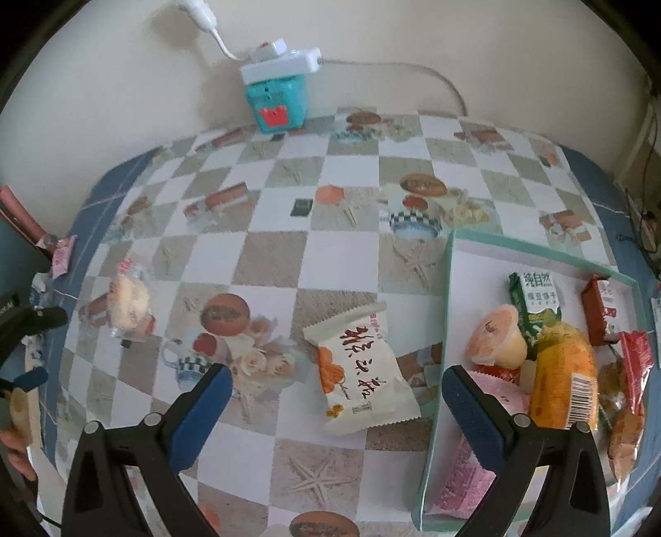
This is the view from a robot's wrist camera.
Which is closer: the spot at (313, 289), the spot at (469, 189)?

the spot at (313, 289)

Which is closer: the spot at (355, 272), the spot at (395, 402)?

the spot at (395, 402)

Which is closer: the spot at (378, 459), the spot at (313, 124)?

the spot at (378, 459)

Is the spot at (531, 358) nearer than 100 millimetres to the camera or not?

no

